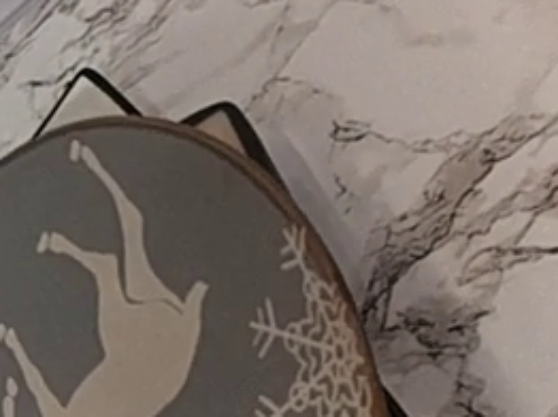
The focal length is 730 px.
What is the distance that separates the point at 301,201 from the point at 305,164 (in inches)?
0.52

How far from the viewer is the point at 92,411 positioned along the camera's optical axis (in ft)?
0.586

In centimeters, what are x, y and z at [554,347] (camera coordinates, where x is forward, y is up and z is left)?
(19.8, -3.8, -8.0)

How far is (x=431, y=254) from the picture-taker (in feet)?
0.730

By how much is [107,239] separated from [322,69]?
0.358 feet

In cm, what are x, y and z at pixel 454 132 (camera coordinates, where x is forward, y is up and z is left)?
(23.4, 2.4, -5.8)

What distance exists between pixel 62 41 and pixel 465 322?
0.220m

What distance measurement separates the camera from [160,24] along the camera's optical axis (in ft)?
0.992

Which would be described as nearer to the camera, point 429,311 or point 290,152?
point 429,311

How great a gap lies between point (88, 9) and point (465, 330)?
0.732 feet

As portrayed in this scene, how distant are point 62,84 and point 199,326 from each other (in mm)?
182

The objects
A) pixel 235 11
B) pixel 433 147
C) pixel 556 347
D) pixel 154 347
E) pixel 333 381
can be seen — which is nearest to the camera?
pixel 333 381

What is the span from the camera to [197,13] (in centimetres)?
29.7

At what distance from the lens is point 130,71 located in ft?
0.979

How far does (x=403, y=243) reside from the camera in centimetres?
22.8

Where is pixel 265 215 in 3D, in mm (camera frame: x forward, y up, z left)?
(168, -2, 3)

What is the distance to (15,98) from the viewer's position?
32.1 centimetres

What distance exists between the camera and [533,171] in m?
0.220

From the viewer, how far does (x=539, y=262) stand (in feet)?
0.686

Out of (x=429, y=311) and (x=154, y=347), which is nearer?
(x=154, y=347)

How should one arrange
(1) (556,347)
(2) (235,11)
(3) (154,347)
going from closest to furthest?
1. (3) (154,347)
2. (1) (556,347)
3. (2) (235,11)

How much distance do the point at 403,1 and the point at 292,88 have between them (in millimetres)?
52

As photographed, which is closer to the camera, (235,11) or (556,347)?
(556,347)
